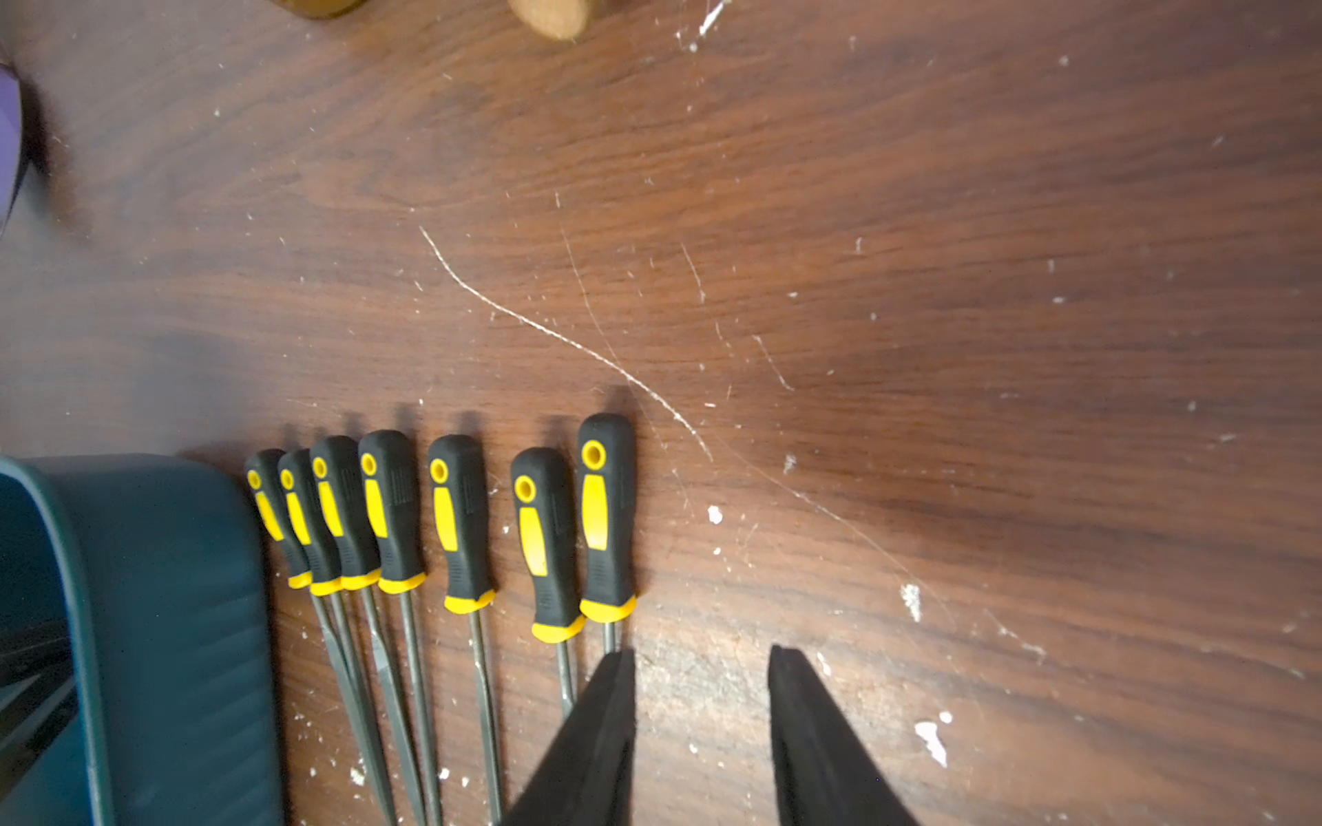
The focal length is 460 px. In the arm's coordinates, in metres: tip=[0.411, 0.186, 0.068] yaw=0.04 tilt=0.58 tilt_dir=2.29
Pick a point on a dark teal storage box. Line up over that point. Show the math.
Dark teal storage box: at (131, 548)
Where the gripper would land: (758, 593)
Offset right in the image ≈ -0.272 m
Offset up in the image ≈ -0.007 m (measured parallel to the ground, though from here the point appears above the landing spot)
Image right, in the arm's axes = (cos(yaw), sin(yaw)) = (cos(0.04), sin(0.04)) = (0.999, 0.040)
Image up, in the arm's axes = (-sin(yaw), cos(yaw)) = (-0.040, 0.999)
Move = offset right × image right + offset up × image up = -0.272 × (0.999, 0.040) + (-0.007) × (-0.040, 0.999) = (-0.271, -0.018) m
Target = tip + move = (0.411, 0.186) + (-0.271, -0.018) = (0.140, 0.168) m
Length of the move = √((-0.271)² + (-0.018)²) = 0.272 m
Lined up already (within 0.02 m)? 0.272 ≥ 0.02, so no
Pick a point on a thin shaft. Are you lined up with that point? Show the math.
Thin shaft: at (475, 617)
Where the gripper would land: (758, 593)
Offset right in the image ≈ -0.111 m
Offset up in the image ≈ -0.025 m
Image right, in the arm's axes = (cos(yaw), sin(yaw)) = (cos(0.04), sin(0.04)) = (0.999, 0.040)
Image up, in the arm's axes = (-sin(yaw), cos(yaw)) = (-0.040, 0.999)
Move = offset right × image right + offset up × image up = -0.111 × (0.999, 0.040) + (-0.025) × (-0.040, 0.999) = (-0.110, -0.029) m
Target = tip + move = (0.411, 0.186) + (-0.110, -0.029) = (0.301, 0.157) m
Length of the move = √((-0.110)² + (-0.029)²) = 0.114 m
Lined up (within 0.02 m)? 0.114 ≥ 0.02, so no
